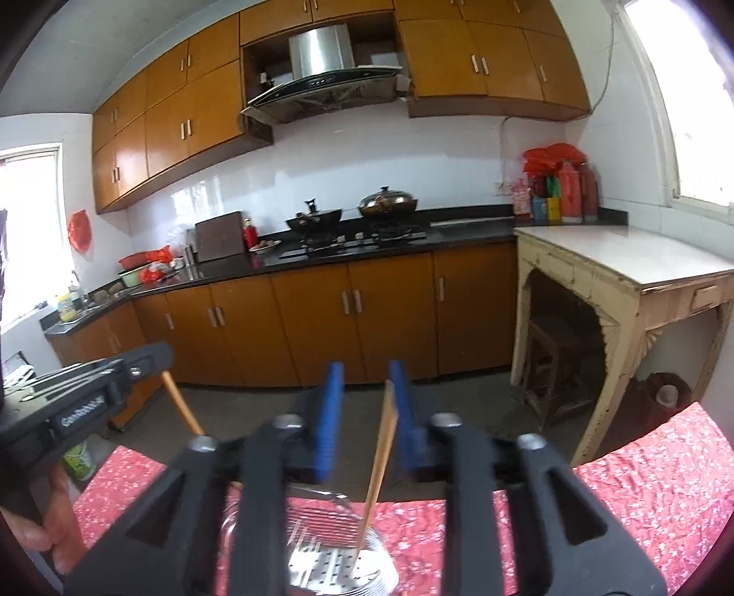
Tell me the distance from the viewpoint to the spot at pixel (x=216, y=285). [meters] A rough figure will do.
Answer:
1.33 meters
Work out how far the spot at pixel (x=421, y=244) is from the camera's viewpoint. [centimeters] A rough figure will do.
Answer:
119 centimeters
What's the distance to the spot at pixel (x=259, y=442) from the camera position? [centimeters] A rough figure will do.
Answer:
7 centimeters
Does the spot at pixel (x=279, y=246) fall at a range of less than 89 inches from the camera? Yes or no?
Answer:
yes
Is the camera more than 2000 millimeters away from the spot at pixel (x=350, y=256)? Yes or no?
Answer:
no
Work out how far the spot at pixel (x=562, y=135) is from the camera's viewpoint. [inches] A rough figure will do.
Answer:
54 inches
